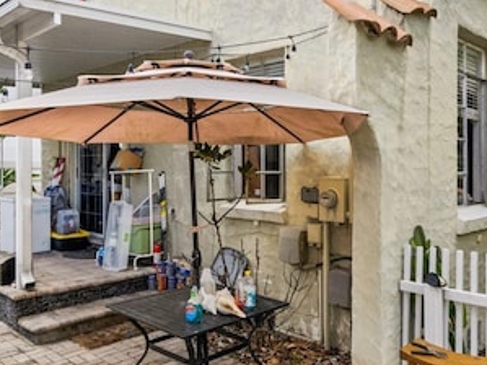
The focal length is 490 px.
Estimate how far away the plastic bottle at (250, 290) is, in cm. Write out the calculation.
Edge pixels: (248, 270), (249, 310)
True size ≈ 39.6 cm
Size in pixels = √((249 - 248)² + (310 - 270)²) = 40 px
Depth = focal length × true size / size in pixels = 490 × 39.6 / 40 = 485.1 cm
